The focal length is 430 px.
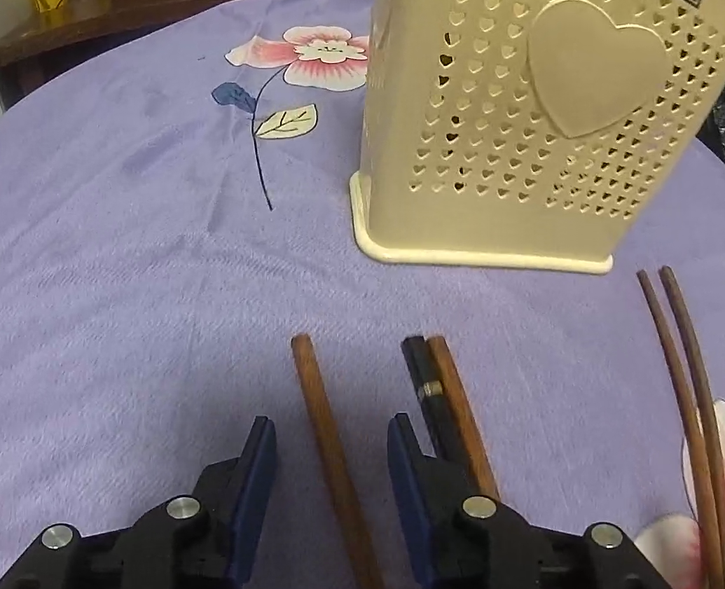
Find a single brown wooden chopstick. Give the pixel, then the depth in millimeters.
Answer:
(325, 423), 129 millimeters

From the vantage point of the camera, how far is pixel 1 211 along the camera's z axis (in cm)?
17.1

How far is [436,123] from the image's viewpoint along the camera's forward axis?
0.130 metres

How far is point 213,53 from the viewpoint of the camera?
309mm

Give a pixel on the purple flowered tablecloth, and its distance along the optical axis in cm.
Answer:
(87, 269), 15.4 cm

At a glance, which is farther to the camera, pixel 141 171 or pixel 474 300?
pixel 141 171

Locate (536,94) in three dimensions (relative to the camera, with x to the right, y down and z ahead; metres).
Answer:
(0.056, -0.064, 0.119)

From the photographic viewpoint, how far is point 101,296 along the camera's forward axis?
0.147 metres

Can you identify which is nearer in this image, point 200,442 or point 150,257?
point 200,442

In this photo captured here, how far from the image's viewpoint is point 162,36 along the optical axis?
1.120 feet

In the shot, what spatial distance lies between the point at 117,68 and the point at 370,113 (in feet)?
0.922

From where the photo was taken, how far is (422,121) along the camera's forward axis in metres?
0.129

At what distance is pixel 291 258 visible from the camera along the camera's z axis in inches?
6.74

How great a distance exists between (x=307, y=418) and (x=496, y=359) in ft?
0.239

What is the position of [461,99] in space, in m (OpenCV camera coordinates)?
(0.032, -0.062, 0.124)

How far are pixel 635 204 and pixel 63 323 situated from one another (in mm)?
244

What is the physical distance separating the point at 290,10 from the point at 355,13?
2.84 inches

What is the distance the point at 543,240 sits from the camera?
17.7 cm

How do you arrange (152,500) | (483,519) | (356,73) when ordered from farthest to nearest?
1. (356,73)
2. (152,500)
3. (483,519)
